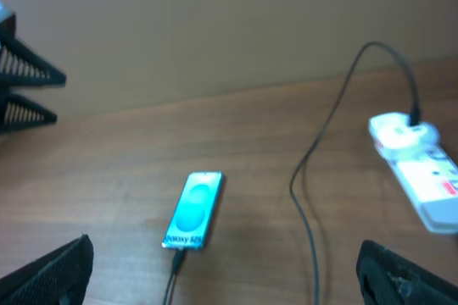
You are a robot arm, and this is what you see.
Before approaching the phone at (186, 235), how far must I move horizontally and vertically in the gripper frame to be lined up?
left: 2.4 inches; down: 8.5 inches
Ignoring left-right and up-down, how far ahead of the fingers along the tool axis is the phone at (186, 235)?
9.9 inches
